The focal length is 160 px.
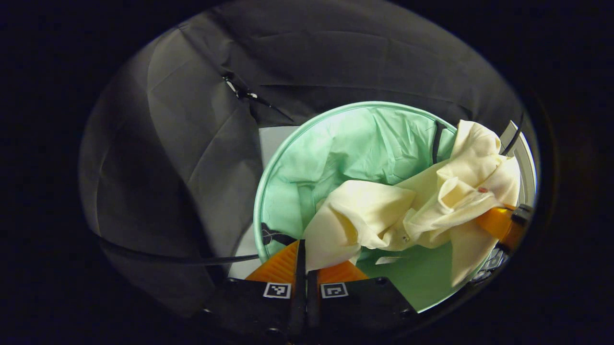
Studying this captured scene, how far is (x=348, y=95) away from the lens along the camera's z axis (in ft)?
2.155

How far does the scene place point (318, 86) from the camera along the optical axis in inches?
24.41

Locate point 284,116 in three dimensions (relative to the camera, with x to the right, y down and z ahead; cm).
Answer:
(-11.6, -34.8, 75.5)

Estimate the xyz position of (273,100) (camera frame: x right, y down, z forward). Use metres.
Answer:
(-0.168, -0.430, 0.687)

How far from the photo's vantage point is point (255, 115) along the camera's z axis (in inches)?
28.63

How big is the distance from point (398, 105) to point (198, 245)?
27.98 inches

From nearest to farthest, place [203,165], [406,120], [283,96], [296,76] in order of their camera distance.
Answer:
[406,120], [203,165], [296,76], [283,96]

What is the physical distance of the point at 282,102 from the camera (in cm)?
70.5

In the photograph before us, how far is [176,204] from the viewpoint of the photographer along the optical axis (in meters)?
0.358

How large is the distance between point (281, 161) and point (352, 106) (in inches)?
6.78

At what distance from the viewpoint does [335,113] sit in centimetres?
24.6

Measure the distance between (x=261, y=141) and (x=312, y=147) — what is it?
1.958 ft

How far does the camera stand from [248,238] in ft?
1.937

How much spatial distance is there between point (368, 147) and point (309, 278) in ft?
0.983

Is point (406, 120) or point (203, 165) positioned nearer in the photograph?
point (406, 120)

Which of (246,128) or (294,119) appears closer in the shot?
(246,128)

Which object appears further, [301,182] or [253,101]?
[253,101]

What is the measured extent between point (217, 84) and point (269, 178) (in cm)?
59.7

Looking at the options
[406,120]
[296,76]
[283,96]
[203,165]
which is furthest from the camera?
[283,96]

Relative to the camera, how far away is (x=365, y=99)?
0.669m

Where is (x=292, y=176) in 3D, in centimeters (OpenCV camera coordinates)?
(-2.1, 0.3, 23.5)

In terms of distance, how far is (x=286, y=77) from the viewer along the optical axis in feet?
1.897

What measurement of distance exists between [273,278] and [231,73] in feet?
2.600
